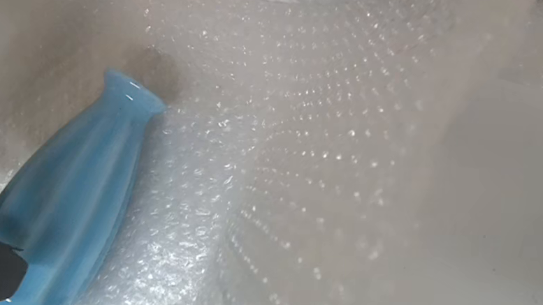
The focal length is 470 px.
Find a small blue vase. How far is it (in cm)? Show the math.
Position in the image: (56, 214)
Edges: (18, 172), (115, 237)
Span in the image = √((115 − 18)² + (237 − 172)²) = 117 px
Physical span ≈ 5.9 cm
Distance = focal length × physical span / span in the image = 470 × 5.9 / 117 = 23.7 cm
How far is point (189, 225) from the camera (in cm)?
26.6
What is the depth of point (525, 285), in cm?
23.8
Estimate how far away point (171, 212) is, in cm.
27.0
